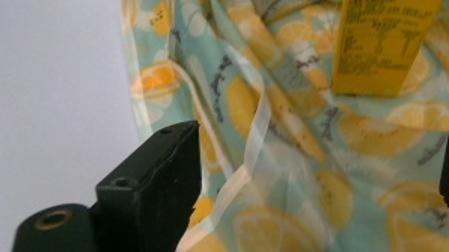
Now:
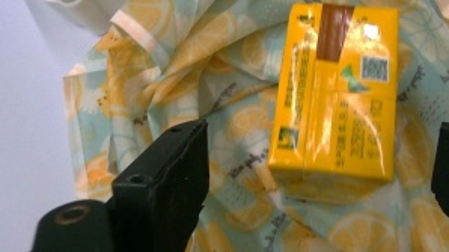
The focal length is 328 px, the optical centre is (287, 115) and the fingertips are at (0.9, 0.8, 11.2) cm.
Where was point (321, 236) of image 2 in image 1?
[377, 119]
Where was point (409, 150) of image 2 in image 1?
out of view
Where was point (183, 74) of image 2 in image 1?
out of view
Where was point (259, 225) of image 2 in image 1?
[314, 114]
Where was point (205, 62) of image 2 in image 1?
out of view
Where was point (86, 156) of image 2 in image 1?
[140, 64]
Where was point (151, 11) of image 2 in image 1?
out of view
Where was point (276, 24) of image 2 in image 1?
out of view
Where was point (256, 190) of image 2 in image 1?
[308, 86]
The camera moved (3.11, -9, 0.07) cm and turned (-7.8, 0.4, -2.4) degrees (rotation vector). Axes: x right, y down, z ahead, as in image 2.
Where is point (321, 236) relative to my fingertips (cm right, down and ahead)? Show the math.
Match in image 1: (377, 119)
Lens distortion: small
Corrected for the turn = (377, 119) rotated by (7.8, -0.4, 2.4) degrees = (376, 78)
Parallax in y = 78 - 236 = -158 px
Pixels from centre = 78 - 115 = -37 px
Depth = (focal length · move down - pixels from centre · move ahead) / parallax = (328 · (-9) - (-37) · 0.07) / (-158) = (-2952 - (-2.59)) / (-158) = -2949.41 / (-158) = 18.7 cm
Right of the camera = (x - centre x) · depth / focal length = (321 - 287) · 18.7 / 328 = 1.9 cm
Down from the camera = (y - centre y) · depth / focal length = (236 - 115) · 18.7 / 328 = 6.9 cm
Offset = (right, down, depth) - fingertips = (1.9, 6.9, 18.7) - (0.9, 0.8, 11.2) = (1.0, 6.1, 7.5) cm
Between the fingers? no
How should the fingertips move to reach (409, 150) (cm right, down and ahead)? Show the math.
Match in image 1: out of view, so can't triangulate
Depth ≈ 20.0 cm
Right of the camera = (x - centre x) · depth / focal length = (409 - 287) · 20.0 / 328 = 7.4 cm
Down from the camera = (y - centre y) · depth / focal length = (150 - 115) · 20.0 / 328 = 2.1 cm
Offset = (right, down, depth) - fingertips = (7.4, 2.1, 20.0) - (0.9, 0.8, 11.2) = (6.5, 1.3, 8.8) cm
Between the fingers? no
